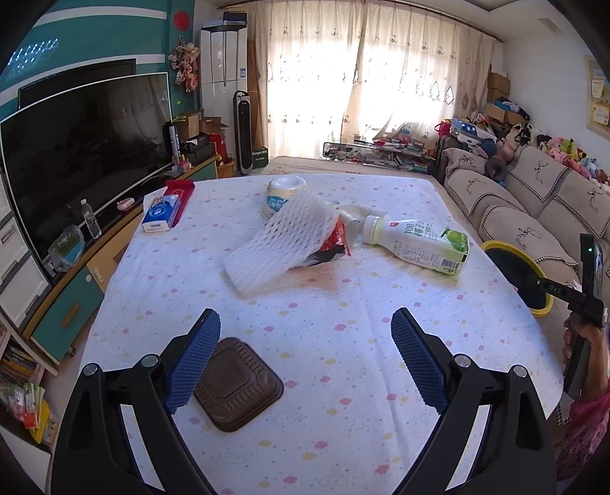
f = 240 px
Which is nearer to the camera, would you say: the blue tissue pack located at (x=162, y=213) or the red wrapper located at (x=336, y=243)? red wrapper
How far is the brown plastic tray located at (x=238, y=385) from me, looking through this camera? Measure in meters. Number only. 0.149
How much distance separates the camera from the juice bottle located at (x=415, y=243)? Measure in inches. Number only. 10.7
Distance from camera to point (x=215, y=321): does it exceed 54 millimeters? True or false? True.
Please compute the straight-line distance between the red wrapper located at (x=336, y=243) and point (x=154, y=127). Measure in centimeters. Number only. 194.6
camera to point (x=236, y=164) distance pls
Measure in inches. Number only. 92.7
